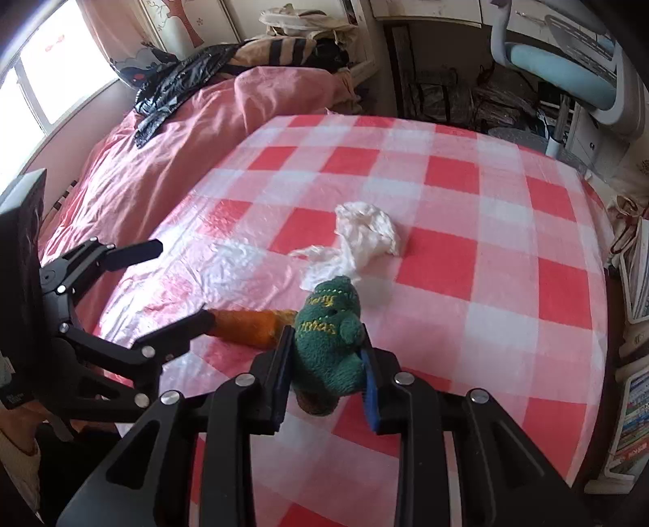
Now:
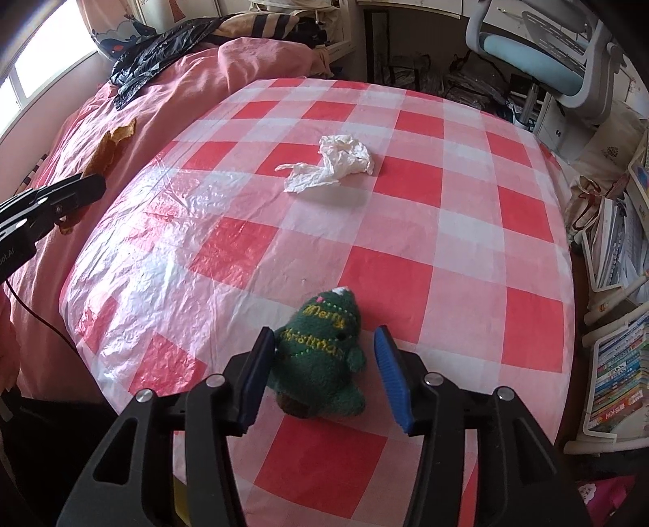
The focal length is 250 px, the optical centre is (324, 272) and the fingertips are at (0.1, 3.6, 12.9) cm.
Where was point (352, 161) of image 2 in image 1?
[375, 242]
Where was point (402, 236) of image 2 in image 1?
[424, 341]
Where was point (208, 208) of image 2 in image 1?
[221, 290]
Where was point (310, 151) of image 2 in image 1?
[328, 222]
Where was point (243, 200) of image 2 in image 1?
[255, 285]
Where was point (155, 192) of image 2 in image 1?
[172, 258]
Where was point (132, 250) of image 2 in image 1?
[150, 323]
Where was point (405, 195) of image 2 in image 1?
[433, 285]
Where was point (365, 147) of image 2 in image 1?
[388, 219]
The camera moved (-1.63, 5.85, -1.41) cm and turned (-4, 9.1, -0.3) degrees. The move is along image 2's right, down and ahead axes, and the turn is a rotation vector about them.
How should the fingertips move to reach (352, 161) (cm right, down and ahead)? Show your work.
In image 1: (375, 242)
Lens distortion: too large to triangulate
Depth ≈ 19.3 cm
Right of the camera ≈ 2.4 cm
Down from the camera ≈ -9.2 cm
Offset = (right, down, depth) - fingertips = (2.4, -9.2, 19.3) - (0.1, 3.6, 12.9) = (2.3, -12.8, 6.4) cm
Between the fingers? no
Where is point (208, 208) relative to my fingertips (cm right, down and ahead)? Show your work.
In image 1: (221, 290)
Lens distortion: too large to triangulate
Depth ≈ 20.1 cm
Right of the camera ≈ -10.3 cm
Down from the camera ≈ -5.7 cm
Offset = (right, down, depth) - fingertips = (-10.3, -5.7, 20.1) - (0.1, 3.6, 12.9) = (-10.4, -9.3, 7.2) cm
Between the fingers? no
